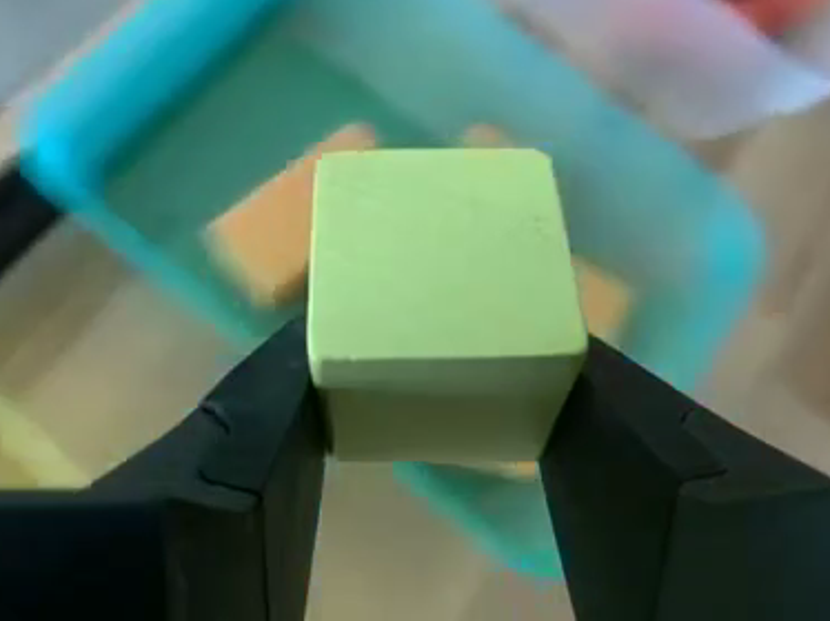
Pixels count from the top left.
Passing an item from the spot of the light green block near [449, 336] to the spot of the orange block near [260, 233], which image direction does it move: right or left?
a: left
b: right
a
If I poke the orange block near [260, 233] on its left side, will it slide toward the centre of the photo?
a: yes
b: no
a
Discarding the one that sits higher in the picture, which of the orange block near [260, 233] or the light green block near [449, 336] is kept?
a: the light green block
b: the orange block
a
